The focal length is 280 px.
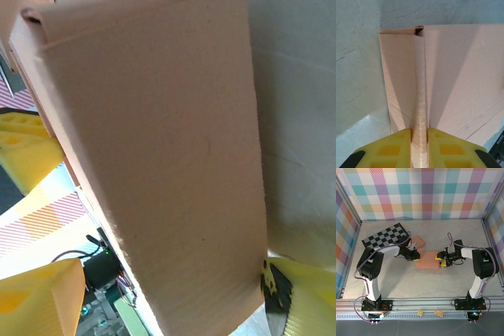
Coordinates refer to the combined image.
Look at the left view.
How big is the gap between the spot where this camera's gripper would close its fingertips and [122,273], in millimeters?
489

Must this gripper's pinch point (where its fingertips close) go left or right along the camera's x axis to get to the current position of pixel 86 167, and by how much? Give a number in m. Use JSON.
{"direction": "left", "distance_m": 0.017}

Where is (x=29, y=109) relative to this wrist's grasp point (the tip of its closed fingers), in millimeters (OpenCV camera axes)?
(-351, -184, 599)

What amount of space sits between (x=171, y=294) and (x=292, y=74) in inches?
2.58

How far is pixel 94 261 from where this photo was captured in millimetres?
536

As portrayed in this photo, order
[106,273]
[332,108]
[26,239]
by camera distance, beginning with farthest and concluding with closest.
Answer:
[26,239]
[106,273]
[332,108]

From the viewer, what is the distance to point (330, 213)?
7.3cm

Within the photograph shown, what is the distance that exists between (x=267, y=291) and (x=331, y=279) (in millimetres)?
21

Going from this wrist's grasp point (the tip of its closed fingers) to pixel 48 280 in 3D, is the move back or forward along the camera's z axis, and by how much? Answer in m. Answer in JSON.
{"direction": "back", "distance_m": 0.019}

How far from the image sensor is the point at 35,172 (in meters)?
0.177

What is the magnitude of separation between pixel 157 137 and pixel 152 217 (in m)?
0.019

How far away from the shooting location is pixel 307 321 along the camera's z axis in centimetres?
6.3

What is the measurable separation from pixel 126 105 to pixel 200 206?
1.27 inches

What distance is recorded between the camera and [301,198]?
0.262 feet

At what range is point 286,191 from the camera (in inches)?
3.30

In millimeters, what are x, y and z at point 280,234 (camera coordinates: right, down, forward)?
(39, 23, 95)

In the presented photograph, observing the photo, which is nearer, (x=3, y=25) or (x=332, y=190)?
(x=332, y=190)

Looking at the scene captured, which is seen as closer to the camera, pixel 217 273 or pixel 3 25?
pixel 217 273

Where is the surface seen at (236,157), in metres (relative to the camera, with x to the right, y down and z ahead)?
(0.017, -0.003, 0.070)

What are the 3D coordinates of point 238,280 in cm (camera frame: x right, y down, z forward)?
(2.3, 3.7, 9.0)

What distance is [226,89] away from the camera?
6.1 cm

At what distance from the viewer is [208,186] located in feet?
0.226

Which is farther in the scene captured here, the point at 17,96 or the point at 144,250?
the point at 17,96

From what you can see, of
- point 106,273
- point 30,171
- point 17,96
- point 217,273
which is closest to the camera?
point 217,273

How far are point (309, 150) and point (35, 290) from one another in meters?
0.078

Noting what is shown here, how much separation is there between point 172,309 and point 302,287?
3.6 centimetres

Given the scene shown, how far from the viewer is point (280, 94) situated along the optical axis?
0.230ft
